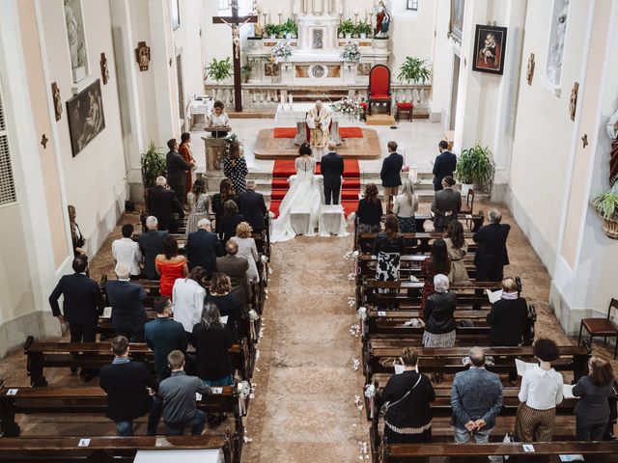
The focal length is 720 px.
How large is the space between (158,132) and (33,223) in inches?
265

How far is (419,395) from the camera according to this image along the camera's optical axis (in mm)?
6035

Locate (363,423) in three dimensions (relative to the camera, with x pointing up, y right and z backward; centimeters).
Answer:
(-210, 60, -786)

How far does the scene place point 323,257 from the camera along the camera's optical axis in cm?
1215

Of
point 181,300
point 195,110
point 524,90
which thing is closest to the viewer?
point 181,300

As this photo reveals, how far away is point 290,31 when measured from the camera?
73.3ft

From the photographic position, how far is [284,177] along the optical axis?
15.5 meters

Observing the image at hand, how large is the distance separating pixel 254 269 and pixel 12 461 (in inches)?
154

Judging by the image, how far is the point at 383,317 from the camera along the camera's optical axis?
8.65 m

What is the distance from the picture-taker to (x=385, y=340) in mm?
8594

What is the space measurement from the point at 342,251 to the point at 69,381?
529 centimetres

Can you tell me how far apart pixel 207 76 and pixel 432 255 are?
48.8ft

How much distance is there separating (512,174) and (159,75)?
7478 millimetres

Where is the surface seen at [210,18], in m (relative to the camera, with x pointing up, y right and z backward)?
(6.41, -2.95, -21.66)

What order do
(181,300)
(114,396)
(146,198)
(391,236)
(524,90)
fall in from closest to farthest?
(114,396)
(181,300)
(391,236)
(146,198)
(524,90)

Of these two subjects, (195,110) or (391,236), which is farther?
(195,110)

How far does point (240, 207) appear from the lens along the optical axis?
10938 mm

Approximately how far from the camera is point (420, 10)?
21.1 metres

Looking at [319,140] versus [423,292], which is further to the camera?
[319,140]

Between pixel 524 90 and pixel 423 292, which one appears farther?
pixel 524 90

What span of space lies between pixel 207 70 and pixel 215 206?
11.7 metres

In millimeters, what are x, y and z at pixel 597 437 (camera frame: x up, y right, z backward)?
(-1904, 2662, -6645)

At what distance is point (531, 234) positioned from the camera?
1263 cm
